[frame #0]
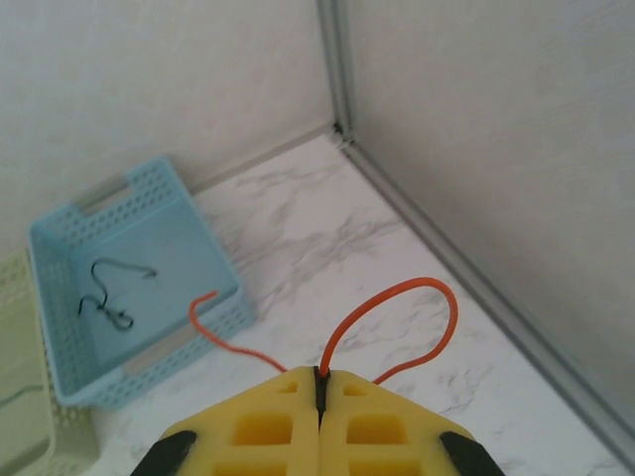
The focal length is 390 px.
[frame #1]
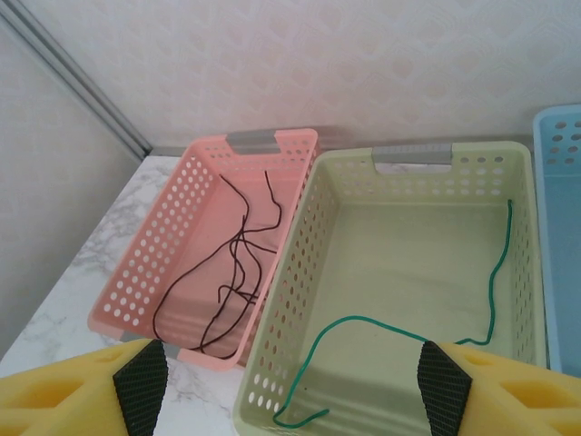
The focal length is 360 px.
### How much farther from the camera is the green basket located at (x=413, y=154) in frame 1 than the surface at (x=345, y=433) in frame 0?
0.301 m

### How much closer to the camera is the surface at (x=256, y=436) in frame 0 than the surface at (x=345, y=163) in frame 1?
0.332 m

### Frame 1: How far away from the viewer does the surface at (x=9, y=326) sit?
0.595 m

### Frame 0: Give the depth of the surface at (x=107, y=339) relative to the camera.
0.498 m

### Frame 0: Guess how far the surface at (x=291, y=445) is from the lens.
0.060 m

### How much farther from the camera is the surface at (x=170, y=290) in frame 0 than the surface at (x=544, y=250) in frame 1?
0.264 m

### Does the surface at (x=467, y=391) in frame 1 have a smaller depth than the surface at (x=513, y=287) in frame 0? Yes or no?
Yes

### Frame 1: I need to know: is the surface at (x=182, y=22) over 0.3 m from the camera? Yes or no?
Yes

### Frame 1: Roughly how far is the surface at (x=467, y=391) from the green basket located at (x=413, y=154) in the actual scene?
0.327 m

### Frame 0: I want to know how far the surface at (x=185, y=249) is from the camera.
0.565 m

